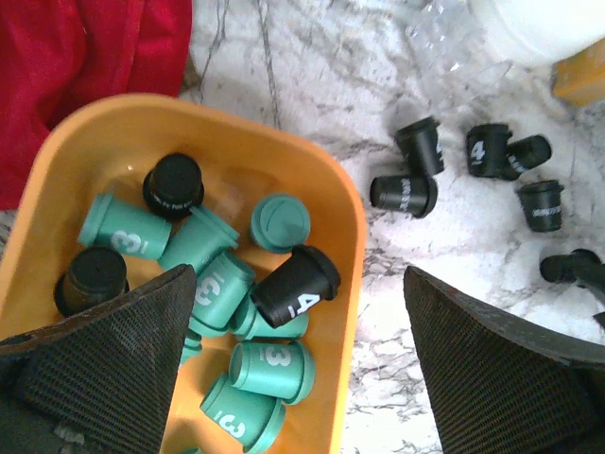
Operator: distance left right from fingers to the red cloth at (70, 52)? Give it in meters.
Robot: left by 0.125 meters
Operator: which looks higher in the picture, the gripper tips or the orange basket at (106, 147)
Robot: the orange basket at (106, 147)
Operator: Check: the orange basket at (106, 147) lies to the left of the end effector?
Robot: yes
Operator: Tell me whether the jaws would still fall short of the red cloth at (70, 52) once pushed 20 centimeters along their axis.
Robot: no
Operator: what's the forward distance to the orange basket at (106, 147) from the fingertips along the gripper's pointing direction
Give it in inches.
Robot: 3.1 inches
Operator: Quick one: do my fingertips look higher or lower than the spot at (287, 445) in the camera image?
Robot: higher
